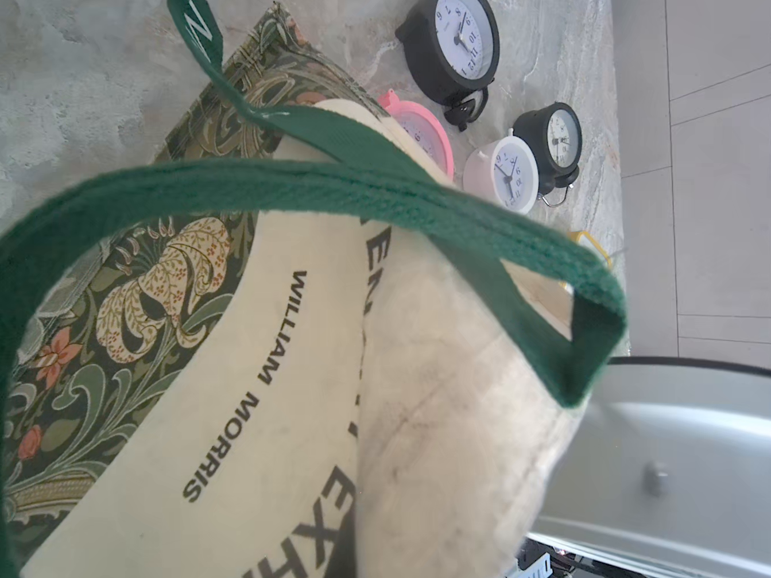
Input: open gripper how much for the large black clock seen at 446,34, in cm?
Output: 11.8 centimeters.
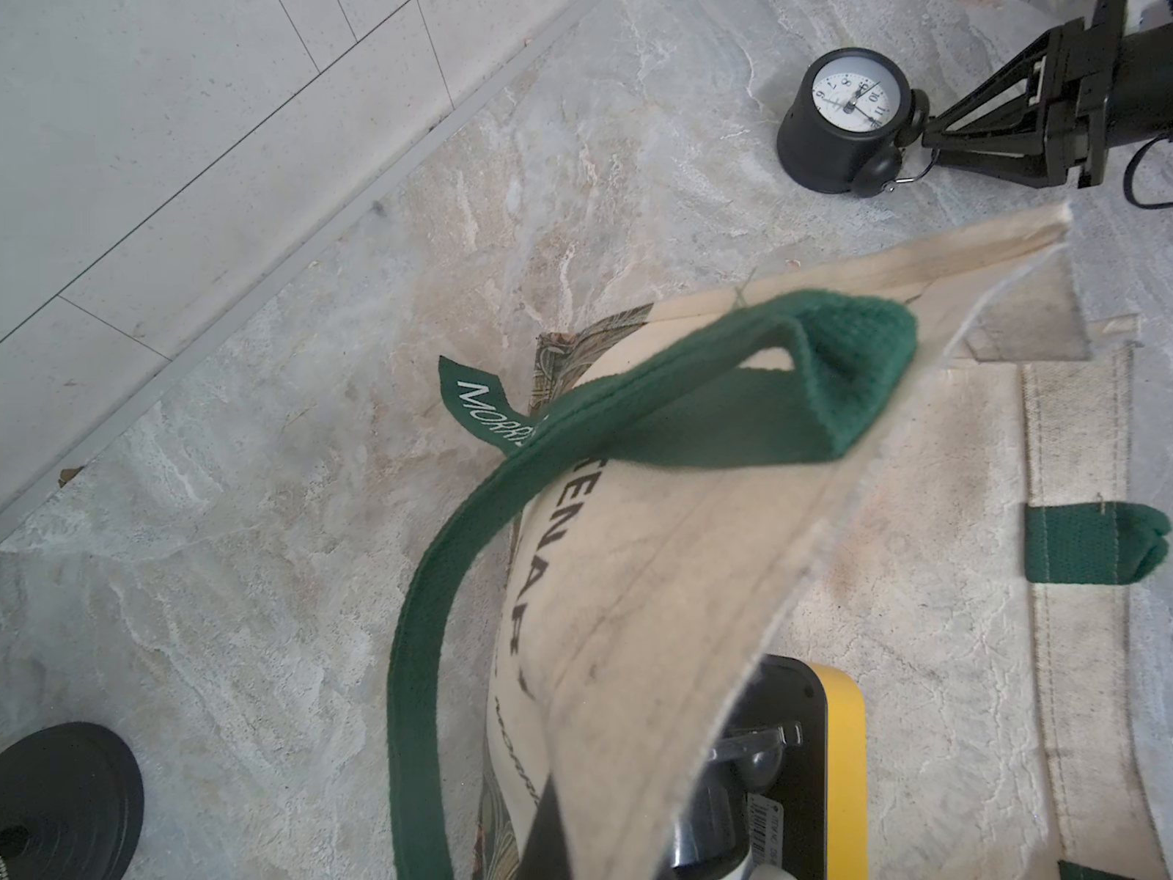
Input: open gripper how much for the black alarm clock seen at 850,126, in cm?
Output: 8.9 centimeters.
